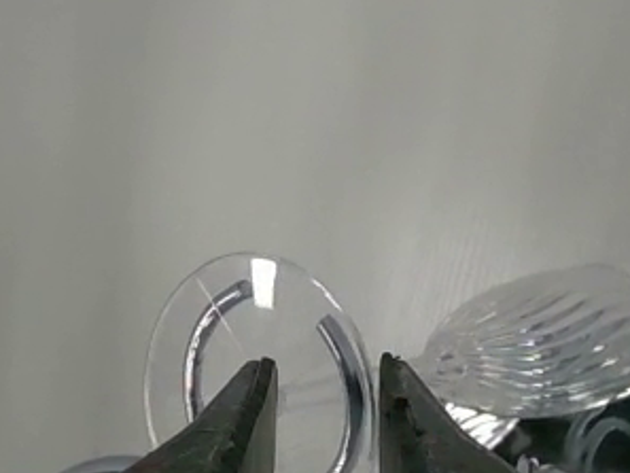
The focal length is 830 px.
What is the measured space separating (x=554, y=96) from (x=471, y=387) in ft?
0.455

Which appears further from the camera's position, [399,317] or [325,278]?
[325,278]

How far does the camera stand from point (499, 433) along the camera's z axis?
0.369 metres

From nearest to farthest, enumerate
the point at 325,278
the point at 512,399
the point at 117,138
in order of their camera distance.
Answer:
the point at 512,399
the point at 325,278
the point at 117,138

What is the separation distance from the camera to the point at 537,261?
0.377 meters

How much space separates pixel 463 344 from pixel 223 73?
0.737 feet

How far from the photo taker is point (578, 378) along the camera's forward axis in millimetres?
354

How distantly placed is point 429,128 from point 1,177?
1.275 feet

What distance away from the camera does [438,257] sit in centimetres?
41.0

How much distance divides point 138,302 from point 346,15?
0.234 m

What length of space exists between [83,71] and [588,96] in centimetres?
36.9

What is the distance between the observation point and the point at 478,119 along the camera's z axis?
39.7cm

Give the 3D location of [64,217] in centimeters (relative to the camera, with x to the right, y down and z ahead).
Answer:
(-18.0, -1.3, 60.6)

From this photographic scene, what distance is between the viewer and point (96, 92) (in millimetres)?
585

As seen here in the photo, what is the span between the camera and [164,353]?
1.723 ft

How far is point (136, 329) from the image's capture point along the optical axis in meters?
0.553

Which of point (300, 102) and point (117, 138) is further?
point (117, 138)

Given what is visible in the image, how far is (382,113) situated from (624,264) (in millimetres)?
148

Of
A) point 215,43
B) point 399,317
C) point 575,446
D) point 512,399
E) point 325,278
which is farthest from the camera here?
point 215,43

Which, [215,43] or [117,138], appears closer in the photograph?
[215,43]

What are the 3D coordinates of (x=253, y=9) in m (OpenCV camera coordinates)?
(-0.036, -0.133, 0.492)

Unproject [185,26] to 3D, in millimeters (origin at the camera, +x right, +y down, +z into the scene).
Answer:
(-81, -132, 529)

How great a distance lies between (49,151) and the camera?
0.618 meters
